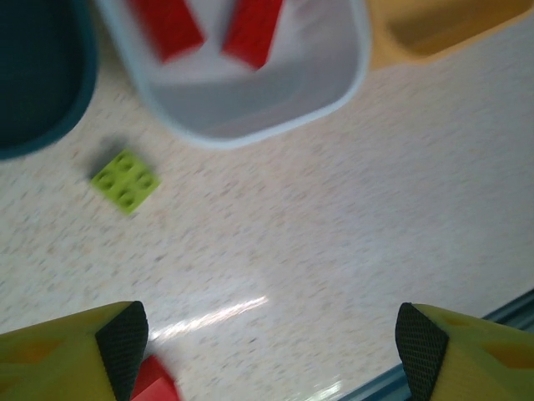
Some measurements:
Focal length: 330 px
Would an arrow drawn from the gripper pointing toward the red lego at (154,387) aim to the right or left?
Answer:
Left.
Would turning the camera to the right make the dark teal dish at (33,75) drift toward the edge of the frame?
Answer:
Yes.
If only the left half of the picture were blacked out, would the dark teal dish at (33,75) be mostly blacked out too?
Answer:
Yes.
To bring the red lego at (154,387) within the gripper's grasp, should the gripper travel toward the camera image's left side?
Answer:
Yes.
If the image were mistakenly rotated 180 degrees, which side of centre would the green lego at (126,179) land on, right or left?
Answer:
Right.
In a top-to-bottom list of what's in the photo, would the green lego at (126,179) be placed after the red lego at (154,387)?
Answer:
No.
